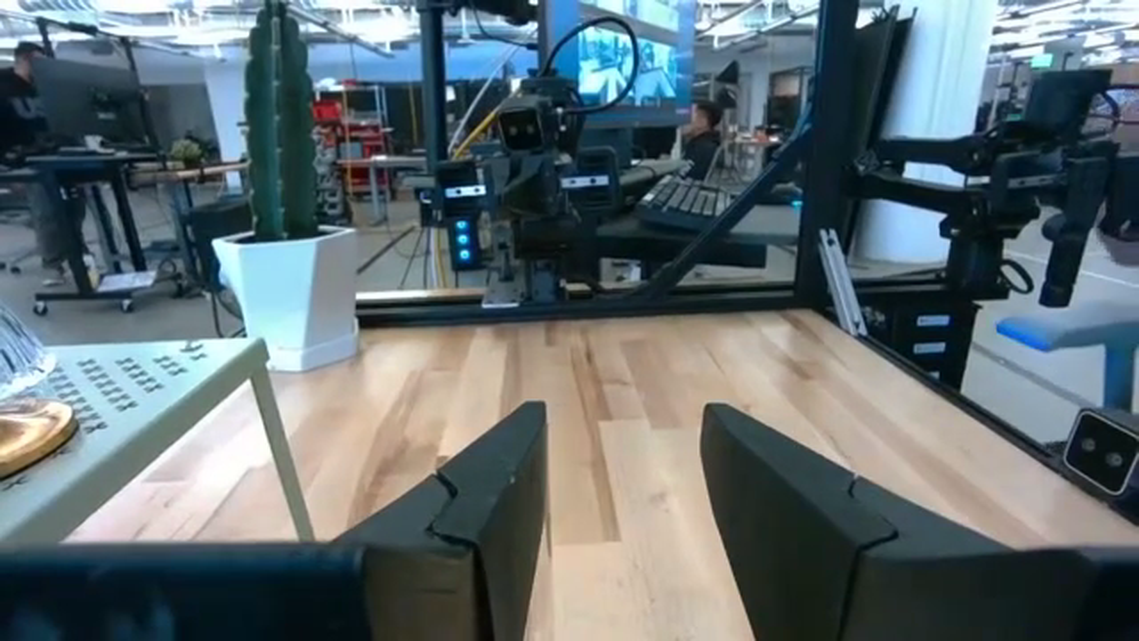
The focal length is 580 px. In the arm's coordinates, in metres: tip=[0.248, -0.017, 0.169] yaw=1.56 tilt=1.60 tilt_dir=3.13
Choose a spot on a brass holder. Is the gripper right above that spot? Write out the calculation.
Brass holder: at (38, 421)
Where the gripper would land: below the image
Gap right in the image ≈ -0.187 m
Gap up in the image ≈ 0.069 m
Image right, in the arm's axes = (cos(yaw), sin(yaw)) = (cos(1.56), sin(1.56)) = (0.011, 1.000)
Image up, in the arm's axes = (-sin(yaw), cos(yaw)) = (-1.000, 0.011)
Move = gap right × image right + gap up × image up = -0.187 × (0.011, 1.000) + 0.069 × (-1.000, 0.011) = (-0.071, -0.186) m
New position = tip + move = (0.248, -0.017) + (-0.071, -0.186) = (0.177, -0.203) m
Distance to move = √((-0.071)² + (-0.186)²) = 0.199 m
Lined up (within 0.02 m)? 0.199 ≥ 0.02, so no
